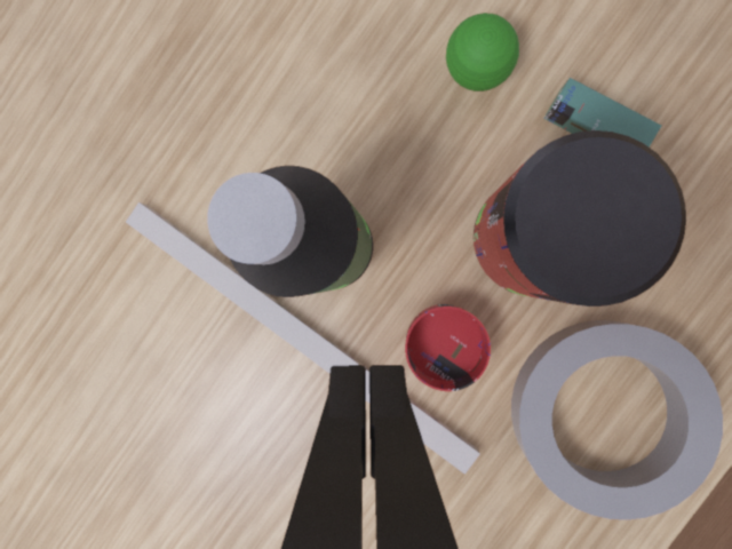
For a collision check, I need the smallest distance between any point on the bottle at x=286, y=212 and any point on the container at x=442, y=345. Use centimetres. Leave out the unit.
4.3
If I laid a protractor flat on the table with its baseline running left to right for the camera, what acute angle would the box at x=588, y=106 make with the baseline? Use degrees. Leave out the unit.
30
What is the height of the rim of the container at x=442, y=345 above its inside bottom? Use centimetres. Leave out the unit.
2.4
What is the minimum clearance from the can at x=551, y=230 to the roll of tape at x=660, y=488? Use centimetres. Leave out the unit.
2.3
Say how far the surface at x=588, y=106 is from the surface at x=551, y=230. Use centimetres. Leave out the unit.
13.0
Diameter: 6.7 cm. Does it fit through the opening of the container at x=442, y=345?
No
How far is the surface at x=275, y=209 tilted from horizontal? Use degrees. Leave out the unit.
0
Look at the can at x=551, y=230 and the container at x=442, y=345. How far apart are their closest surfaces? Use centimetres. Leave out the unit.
2.5
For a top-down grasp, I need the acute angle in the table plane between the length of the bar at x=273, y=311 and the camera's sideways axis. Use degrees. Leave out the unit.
36
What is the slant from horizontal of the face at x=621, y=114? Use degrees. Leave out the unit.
0
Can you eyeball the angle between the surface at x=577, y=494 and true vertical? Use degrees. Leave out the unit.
90
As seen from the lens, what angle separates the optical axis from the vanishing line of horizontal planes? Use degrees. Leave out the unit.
85
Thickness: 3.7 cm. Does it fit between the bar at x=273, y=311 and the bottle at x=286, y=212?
No
